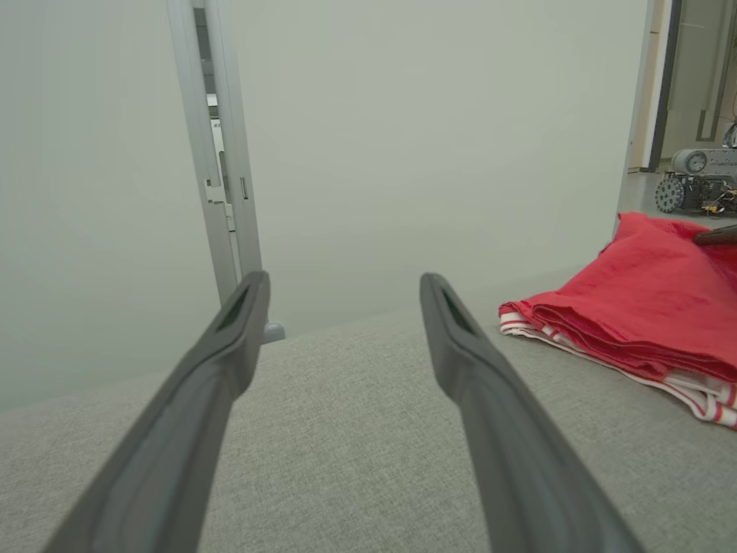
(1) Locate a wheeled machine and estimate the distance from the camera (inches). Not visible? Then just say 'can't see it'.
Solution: (721, 180), 86.7 in
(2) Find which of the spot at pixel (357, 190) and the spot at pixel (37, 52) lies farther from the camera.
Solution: The spot at pixel (357, 190)
